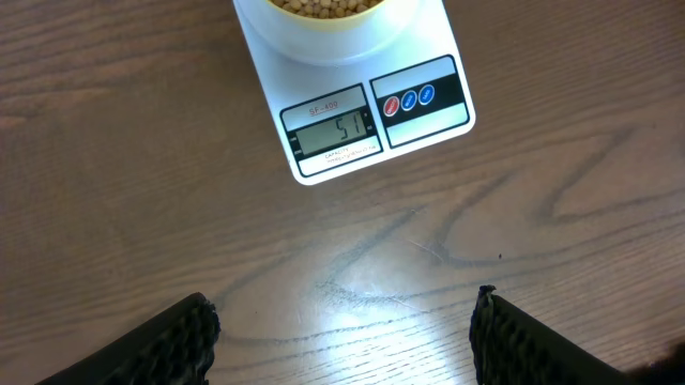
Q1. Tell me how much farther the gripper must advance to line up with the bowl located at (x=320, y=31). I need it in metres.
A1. 0.18 metres along the approach axis.

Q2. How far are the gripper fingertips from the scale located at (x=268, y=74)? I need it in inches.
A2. That's about 8 inches.

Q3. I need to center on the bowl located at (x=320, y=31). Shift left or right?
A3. Looks like left.

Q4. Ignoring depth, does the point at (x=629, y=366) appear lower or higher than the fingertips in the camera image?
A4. The point at (x=629, y=366) is lower in the camera image.

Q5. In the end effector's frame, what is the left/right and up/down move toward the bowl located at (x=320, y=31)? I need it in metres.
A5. You'd move 0.02 metres left and 0.07 metres up.

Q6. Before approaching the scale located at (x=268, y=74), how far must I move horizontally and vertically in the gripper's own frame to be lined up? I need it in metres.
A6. Move 0.06 metres left and 0.04 metres up.

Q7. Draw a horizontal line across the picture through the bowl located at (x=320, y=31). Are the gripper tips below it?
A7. Yes.

